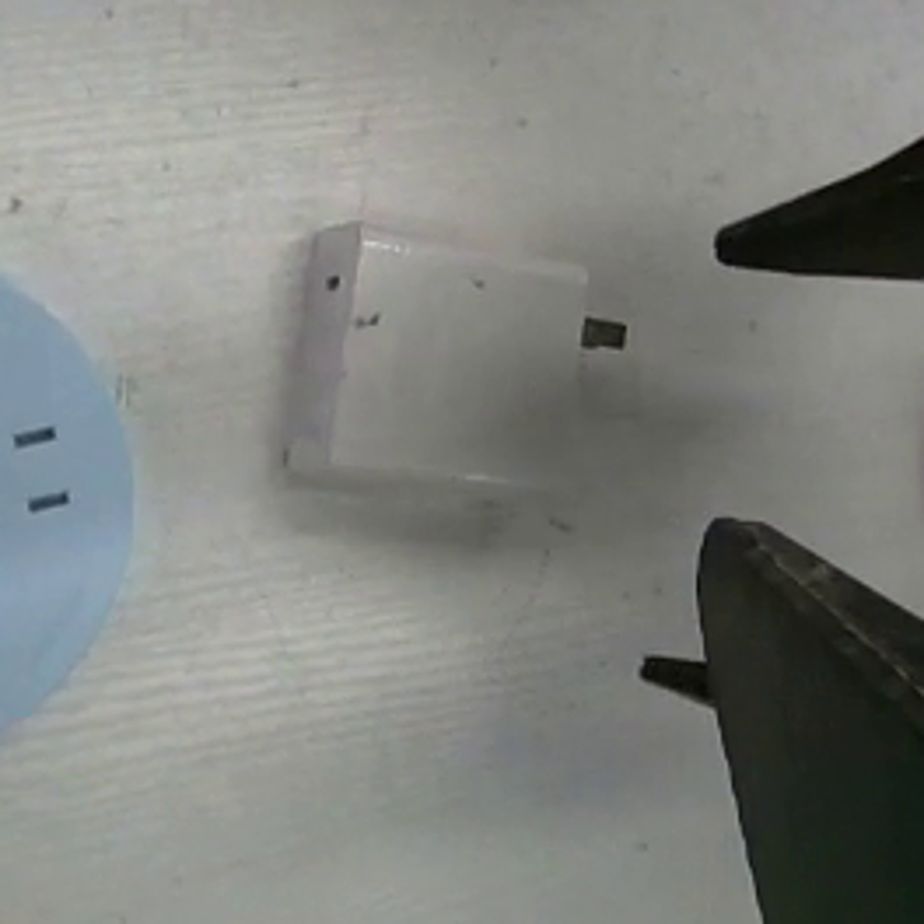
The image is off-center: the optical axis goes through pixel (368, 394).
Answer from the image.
(1) Report the vector from the camera to the white plug adapter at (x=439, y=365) as three numbers in mm, with axes x right, y down, z forward.
Solution: (15, -6, 296)
